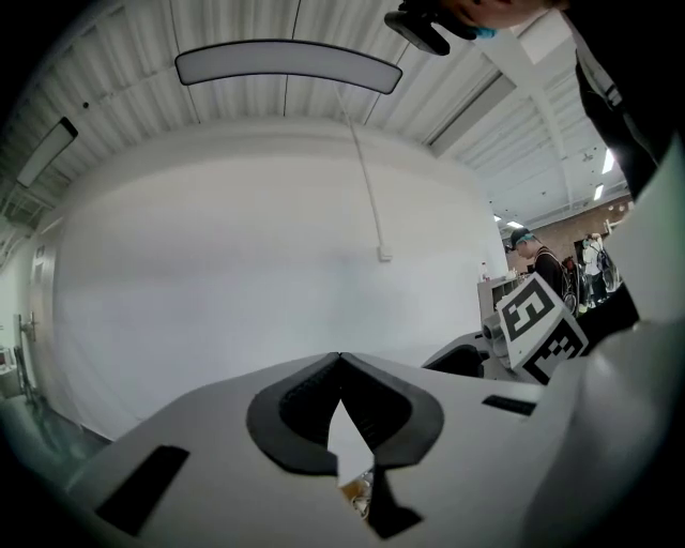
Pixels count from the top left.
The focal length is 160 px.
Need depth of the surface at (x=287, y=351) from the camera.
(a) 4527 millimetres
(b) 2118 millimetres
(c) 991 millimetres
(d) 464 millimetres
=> d
